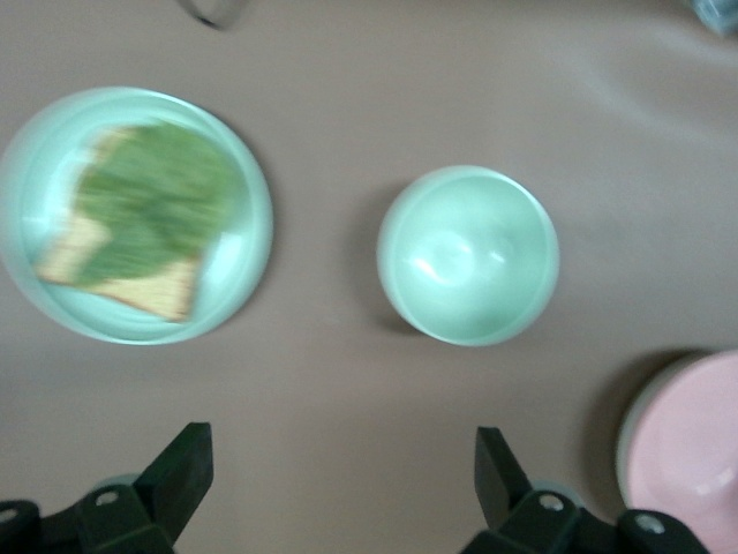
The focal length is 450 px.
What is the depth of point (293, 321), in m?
0.40
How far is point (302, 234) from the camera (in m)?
0.39
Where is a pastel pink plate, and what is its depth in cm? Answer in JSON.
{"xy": [692, 451], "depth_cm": 41.0}
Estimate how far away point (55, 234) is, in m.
0.36
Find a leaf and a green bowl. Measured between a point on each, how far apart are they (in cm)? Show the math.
Leaf: at (133, 212), depth ≈ 34.9 cm
Green bowl: at (467, 255), depth ≈ 39.1 cm
Offset in the image plane ≈ 27.3 cm
Depth offset = 39.1 - 34.9 = 4.2 cm
Distance = sqrt(offset in the image plane^2 + depth offset^2) = sqrt(27.3^2 + 4.2^2) = 27.6 cm
